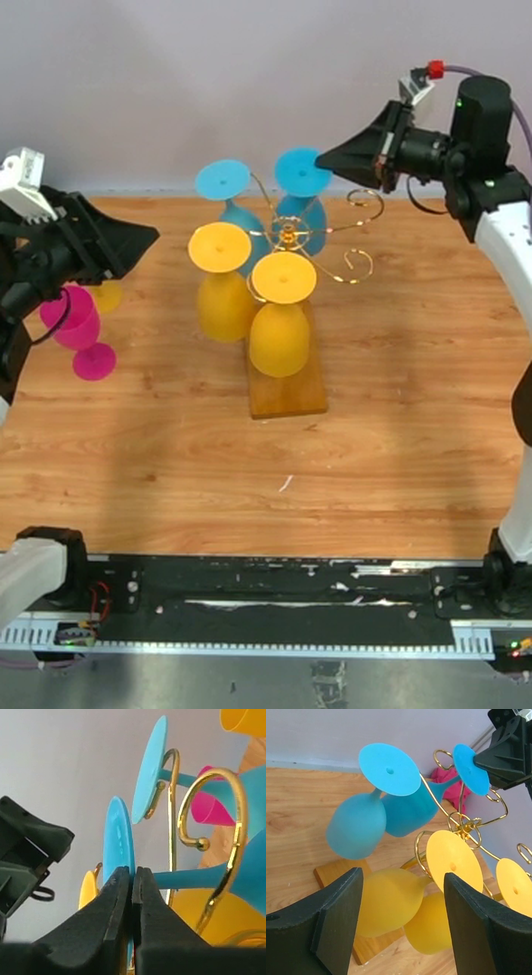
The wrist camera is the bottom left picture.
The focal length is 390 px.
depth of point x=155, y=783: 23.1 cm.
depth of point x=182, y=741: 80.2 cm.
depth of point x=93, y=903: 10.3 cm.
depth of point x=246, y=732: 50.2 cm.
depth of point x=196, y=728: 79.2 cm.
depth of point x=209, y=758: 83.1 cm.
